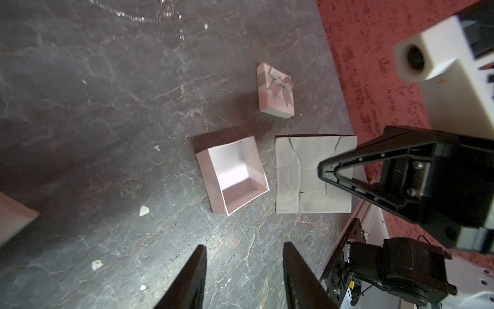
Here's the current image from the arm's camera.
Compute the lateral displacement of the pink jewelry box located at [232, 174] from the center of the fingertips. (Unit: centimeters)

Maybe 1.7 centimetres left.

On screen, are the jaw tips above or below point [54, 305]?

In the photo, the jaw tips are above point [54, 305].

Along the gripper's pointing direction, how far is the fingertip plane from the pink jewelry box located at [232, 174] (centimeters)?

I'd say 13.9 centimetres.

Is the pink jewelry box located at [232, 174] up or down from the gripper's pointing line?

Shift down.

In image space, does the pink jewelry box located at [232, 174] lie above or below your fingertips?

In the image, the pink jewelry box located at [232, 174] is above the fingertips.

